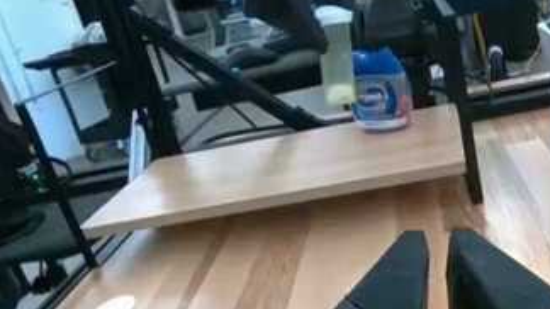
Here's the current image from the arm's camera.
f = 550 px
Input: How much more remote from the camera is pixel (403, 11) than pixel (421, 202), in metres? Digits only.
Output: 0.095
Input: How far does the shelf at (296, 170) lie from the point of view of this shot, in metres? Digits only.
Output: 0.624
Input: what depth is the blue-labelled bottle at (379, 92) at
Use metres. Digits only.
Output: 0.656
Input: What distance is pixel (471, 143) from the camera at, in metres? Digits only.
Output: 0.499
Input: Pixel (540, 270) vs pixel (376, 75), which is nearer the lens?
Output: pixel (540, 270)
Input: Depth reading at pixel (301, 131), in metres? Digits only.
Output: 0.817
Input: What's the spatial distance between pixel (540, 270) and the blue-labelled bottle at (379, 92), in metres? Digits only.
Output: 0.321
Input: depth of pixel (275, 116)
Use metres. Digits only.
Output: 0.820
